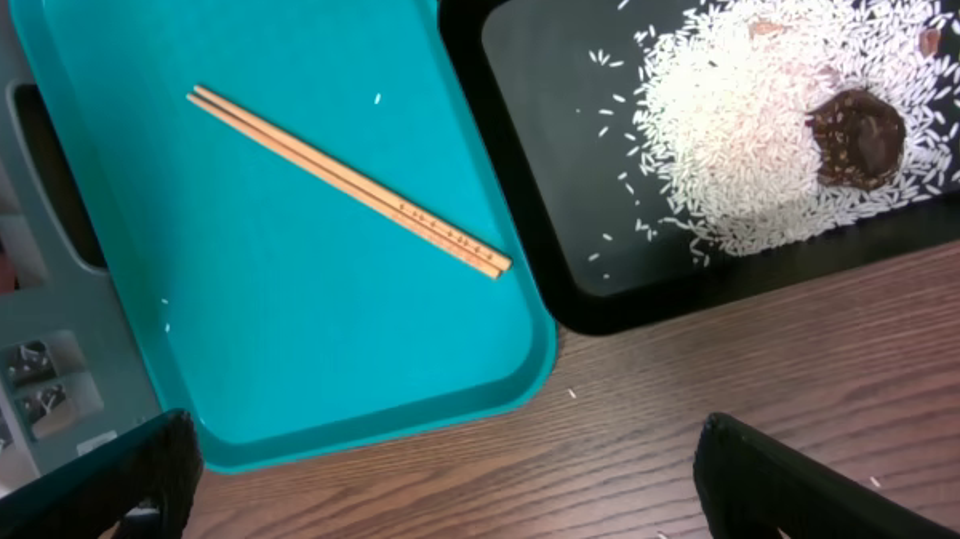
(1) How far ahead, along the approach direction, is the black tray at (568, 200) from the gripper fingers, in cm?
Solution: approximately 19.3 centimeters
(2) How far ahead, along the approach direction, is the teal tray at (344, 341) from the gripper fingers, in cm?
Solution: approximately 21.2 centimeters
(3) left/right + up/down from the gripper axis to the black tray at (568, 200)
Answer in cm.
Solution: right: 6.5 centimeters / down: 2.1 centimeters
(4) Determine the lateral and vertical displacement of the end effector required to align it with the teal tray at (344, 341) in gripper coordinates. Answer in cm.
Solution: left: 6.7 centimeters / down: 12.5 centimeters
